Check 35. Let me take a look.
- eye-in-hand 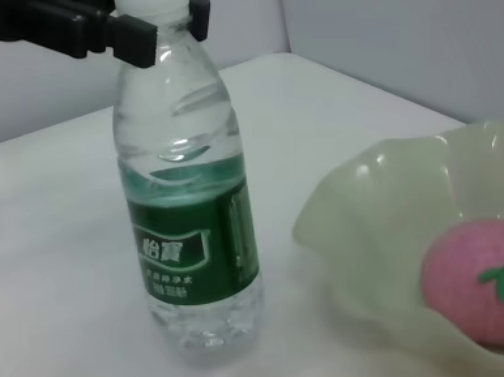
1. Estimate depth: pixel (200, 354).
Pixel (200, 354) sits about 0.452m away.
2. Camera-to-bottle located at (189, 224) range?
0.386m from the camera.
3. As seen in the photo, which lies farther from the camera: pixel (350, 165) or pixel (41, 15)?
pixel (350, 165)
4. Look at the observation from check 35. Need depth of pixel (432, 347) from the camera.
Estimated at 0.407m.
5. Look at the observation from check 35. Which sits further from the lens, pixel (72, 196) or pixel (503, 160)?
The farther one is pixel (72, 196).
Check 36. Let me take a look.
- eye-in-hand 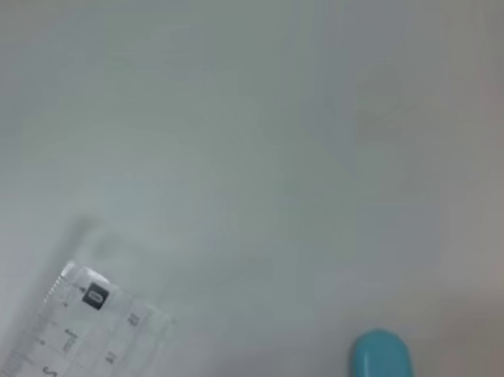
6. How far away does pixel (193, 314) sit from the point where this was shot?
Maybe 0.206m.
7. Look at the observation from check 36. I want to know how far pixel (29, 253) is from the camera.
Estimated at 0.206m.
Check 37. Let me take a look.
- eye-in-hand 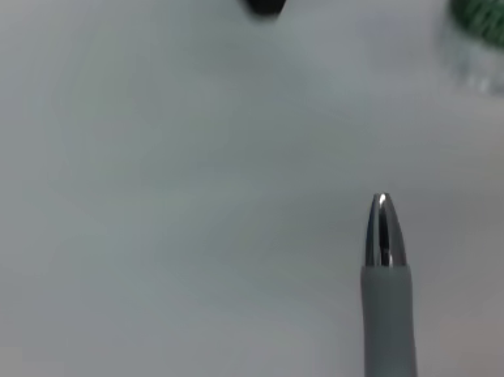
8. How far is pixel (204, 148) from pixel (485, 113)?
roughly 0.130m
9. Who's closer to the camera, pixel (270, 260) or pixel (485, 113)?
It looks like pixel (270, 260) is nearer.
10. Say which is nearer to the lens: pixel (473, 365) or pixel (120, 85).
Pixel (473, 365) is the nearer one.
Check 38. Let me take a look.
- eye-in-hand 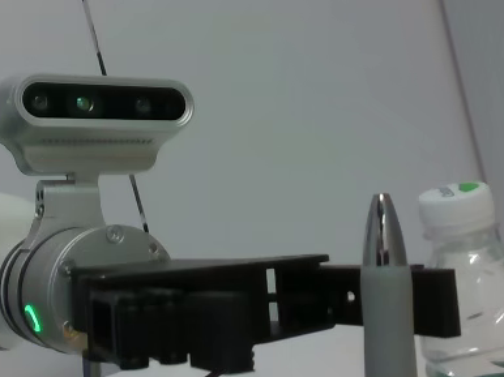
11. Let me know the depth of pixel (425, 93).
It's about 0.841m away.
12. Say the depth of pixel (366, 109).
I'd estimate 0.832m.
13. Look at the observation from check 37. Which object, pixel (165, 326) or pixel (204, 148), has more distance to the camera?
Pixel (204, 148) is more distant.
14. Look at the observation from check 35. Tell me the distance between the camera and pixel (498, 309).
I'd say 0.392m.
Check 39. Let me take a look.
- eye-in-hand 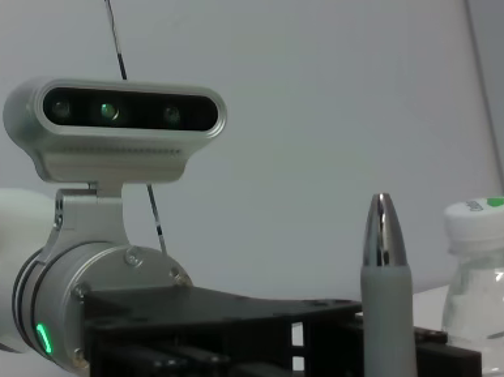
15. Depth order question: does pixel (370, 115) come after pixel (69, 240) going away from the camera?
Yes.
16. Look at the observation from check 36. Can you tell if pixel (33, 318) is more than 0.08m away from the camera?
Yes.
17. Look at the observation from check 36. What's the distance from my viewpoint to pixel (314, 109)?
Looks like 0.224m.
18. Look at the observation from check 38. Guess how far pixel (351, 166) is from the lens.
Around 0.838m.
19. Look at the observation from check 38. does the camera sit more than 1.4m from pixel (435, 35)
No.
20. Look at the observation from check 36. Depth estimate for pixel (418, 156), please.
0.224m.
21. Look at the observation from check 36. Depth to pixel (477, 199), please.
0.223m from the camera.
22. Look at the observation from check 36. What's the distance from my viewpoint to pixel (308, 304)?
That's 0.210m.
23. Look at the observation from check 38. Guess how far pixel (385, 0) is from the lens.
Roughly 0.819m.
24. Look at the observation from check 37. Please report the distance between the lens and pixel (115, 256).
I'd estimate 0.325m.
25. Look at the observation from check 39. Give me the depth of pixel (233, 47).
0.783m from the camera.
